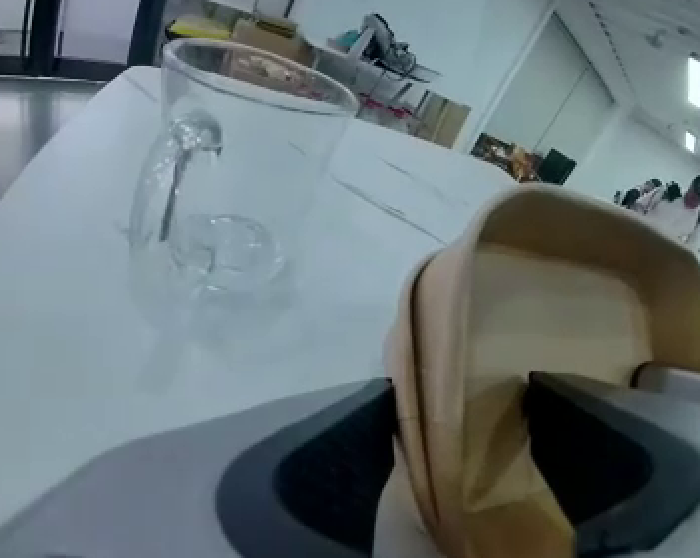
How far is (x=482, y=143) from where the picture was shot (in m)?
3.164

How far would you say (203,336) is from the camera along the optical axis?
13.2cm

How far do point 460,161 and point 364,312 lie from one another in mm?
424

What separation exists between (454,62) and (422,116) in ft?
2.451

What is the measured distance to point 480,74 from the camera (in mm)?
2402

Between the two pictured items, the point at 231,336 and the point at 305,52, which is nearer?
the point at 231,336

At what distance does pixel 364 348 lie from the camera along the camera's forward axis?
153 mm

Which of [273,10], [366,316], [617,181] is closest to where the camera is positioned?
[366,316]

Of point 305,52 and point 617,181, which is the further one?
point 617,181

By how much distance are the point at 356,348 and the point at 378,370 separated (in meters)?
0.015

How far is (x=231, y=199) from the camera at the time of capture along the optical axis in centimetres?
12.4

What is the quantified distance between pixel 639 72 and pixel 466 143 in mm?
3062

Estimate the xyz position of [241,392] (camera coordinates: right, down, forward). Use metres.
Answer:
(-0.043, 0.044, 0.121)

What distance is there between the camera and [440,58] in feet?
7.181

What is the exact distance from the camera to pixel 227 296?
0.150 m

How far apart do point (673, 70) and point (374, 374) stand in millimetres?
4611

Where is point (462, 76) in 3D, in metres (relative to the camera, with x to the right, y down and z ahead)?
(0.981, -1.985, 2.378)

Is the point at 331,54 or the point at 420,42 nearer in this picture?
the point at 331,54

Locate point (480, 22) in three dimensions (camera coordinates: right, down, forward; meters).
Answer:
(1.021, -2.351, 1.969)

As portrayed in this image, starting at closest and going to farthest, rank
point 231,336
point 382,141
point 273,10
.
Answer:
point 231,336 < point 382,141 < point 273,10

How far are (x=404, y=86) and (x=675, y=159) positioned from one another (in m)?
4.741

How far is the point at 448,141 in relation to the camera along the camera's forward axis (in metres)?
2.870

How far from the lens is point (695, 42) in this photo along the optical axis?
98.8 cm
